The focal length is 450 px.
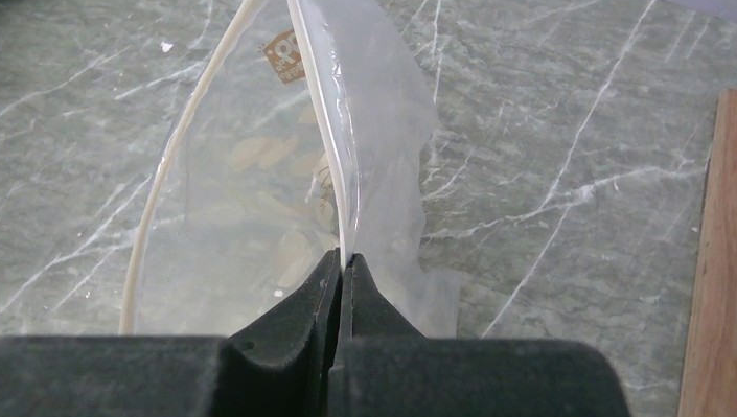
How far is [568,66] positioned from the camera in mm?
460

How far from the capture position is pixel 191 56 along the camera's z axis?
0.419m

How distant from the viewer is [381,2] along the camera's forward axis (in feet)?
1.528

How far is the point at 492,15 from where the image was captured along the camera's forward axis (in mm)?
475

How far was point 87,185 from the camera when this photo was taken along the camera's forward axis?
0.365m

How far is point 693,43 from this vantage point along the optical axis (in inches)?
19.24

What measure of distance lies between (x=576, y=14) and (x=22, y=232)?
0.563 m

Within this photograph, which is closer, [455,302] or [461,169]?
[455,302]

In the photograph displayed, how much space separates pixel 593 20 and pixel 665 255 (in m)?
0.260

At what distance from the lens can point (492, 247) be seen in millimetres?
382

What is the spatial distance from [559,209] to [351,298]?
347 millimetres

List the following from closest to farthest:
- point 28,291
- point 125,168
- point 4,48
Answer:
point 28,291
point 125,168
point 4,48

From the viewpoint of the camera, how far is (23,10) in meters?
0.418

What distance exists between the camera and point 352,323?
3.43 inches

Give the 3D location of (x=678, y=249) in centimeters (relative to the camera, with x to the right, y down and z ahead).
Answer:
(27.3, 3.6, 39.9)

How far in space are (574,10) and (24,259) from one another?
56.7 centimetres

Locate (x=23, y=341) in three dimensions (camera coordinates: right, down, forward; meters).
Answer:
(-0.026, 0.010, 0.033)

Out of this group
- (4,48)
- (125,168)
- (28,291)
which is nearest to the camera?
(28,291)

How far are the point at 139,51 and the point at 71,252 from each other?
0.194 metres

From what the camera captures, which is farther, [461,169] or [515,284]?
[461,169]

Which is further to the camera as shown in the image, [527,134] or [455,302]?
[527,134]

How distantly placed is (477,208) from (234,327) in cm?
22.0

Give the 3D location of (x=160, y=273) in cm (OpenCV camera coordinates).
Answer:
(-16.0, 5.0, 34.6)
